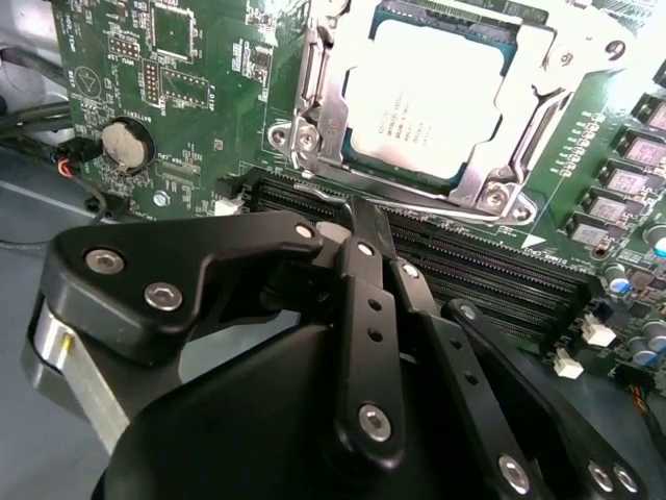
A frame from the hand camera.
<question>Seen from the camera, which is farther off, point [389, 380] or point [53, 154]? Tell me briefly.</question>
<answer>point [53, 154]</answer>
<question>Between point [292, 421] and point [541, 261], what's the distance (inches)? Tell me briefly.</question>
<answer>Estimated: 5.1in.</answer>
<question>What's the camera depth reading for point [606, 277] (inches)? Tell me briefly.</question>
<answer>Maybe 6.0in.</answer>
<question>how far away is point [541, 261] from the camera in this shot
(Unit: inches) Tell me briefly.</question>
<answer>Depth: 6.2in.</answer>
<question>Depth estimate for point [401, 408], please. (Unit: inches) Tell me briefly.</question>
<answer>Its depth is about 2.8in.</answer>
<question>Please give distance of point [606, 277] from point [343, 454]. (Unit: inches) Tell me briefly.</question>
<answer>They're about 5.4in apart.</answer>
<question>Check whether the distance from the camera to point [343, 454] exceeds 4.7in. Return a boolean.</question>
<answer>false</answer>
